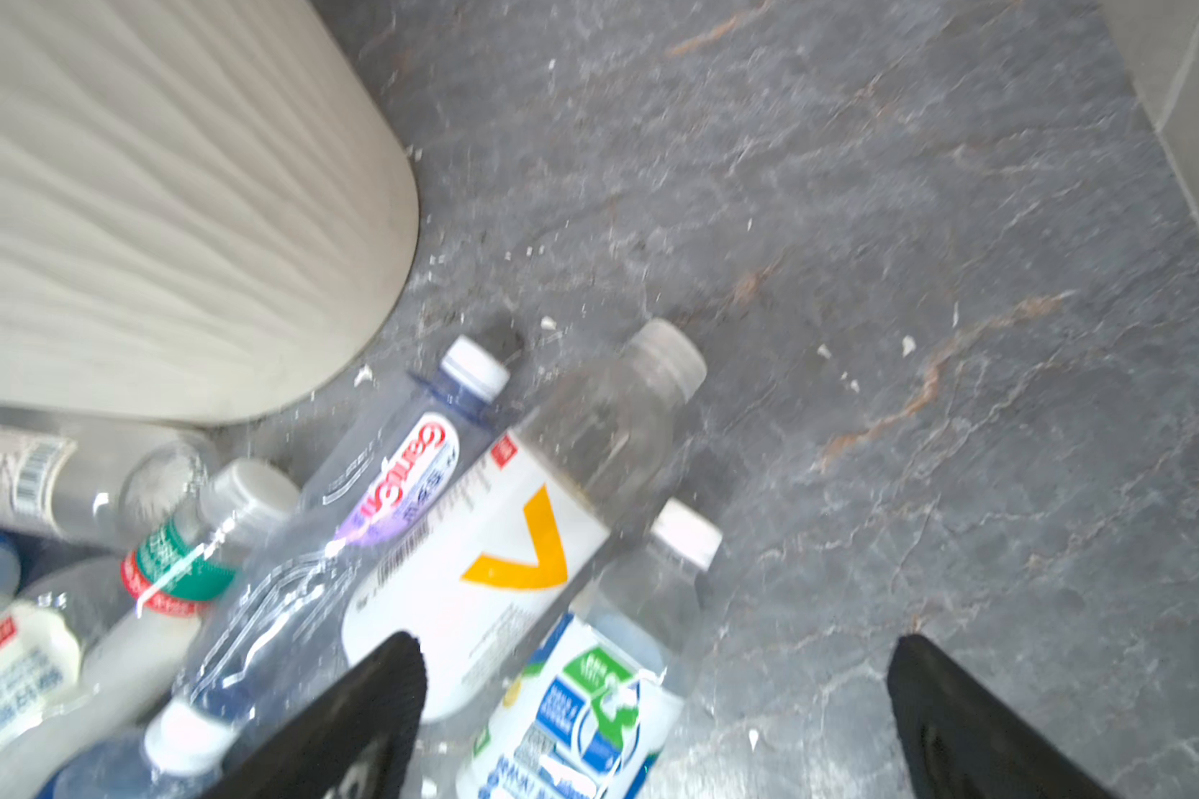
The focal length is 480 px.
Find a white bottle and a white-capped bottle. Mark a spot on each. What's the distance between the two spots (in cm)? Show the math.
White bottle: pixel (98, 478), depth ≈ 22.0 cm
White-capped bottle: pixel (568, 745), depth ≈ 17.8 cm
Gap across the image ≈ 23.8 cm
Depth gap = 22.0 - 17.8 = 4.2 cm
Straight-line distance = sqrt(gap across the image^2 + depth gap^2) = sqrt(23.8^2 + 4.2^2) = 24.2 cm
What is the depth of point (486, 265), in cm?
29.8
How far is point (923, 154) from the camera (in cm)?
30.2
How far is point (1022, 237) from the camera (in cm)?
28.6
